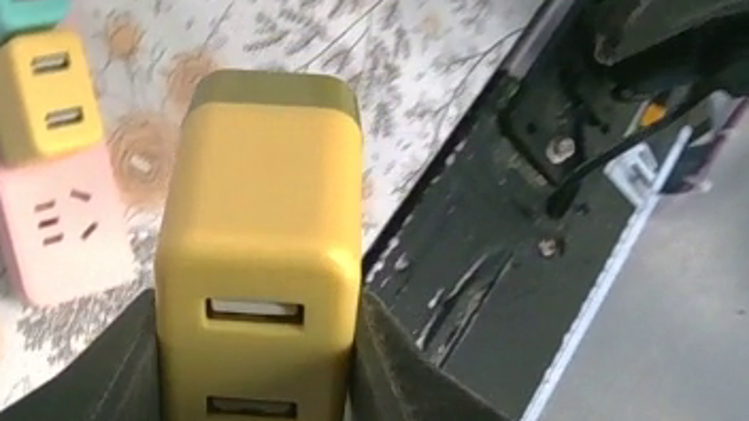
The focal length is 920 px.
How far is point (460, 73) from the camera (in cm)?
48.1
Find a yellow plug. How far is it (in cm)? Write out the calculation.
Pixel: (258, 251)
Edges: (156, 259), (360, 265)
Span in the image = sqrt((360 - 156)**2 + (265 - 259)**2) = 204 px
Actual span ~ 2.5 cm
Depth = focal length * actual span / span in the image = 920 * 2.5 / 204 = 11.3 cm
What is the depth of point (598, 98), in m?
0.51
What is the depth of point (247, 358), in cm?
11.8
